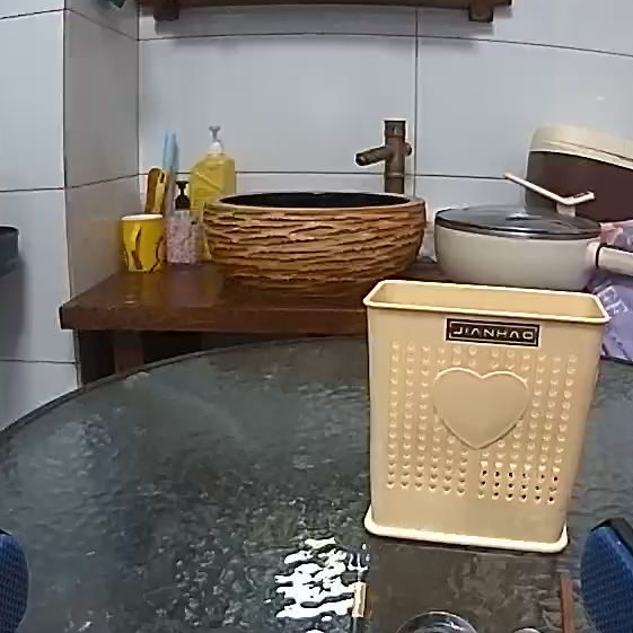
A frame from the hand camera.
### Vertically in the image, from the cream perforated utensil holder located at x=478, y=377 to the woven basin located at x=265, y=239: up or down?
up

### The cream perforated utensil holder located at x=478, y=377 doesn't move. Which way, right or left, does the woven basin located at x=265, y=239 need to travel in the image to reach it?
right

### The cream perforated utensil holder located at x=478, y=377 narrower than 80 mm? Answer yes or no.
no

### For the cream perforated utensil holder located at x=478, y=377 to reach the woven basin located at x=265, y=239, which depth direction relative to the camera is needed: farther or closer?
farther

